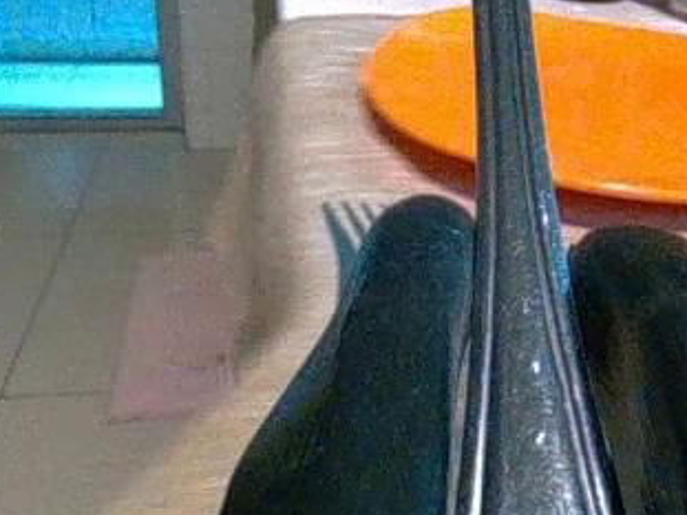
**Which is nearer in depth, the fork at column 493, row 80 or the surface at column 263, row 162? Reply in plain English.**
The fork at column 493, row 80 sits closer.

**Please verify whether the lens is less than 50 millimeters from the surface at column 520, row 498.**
no

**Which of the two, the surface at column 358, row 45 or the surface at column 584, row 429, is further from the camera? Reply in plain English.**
The more distant is the surface at column 358, row 45.

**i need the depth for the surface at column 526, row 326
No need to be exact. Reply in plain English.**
The camera is 84 millimeters from the surface at column 526, row 326.

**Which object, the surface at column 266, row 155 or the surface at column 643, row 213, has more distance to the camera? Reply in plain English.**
The surface at column 266, row 155 is the more distant one.

